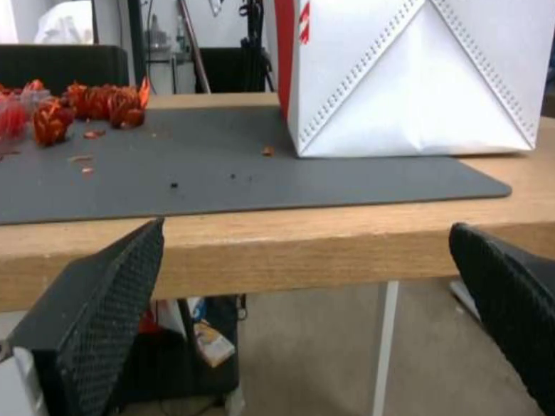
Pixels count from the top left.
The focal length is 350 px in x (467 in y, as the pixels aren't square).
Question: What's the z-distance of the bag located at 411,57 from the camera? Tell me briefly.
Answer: 26.3 centimetres from the camera.

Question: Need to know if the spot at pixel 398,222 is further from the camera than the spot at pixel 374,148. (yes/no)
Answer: No

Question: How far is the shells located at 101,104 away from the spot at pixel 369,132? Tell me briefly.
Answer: approx 36.5 centimetres

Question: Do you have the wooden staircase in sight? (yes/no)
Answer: No

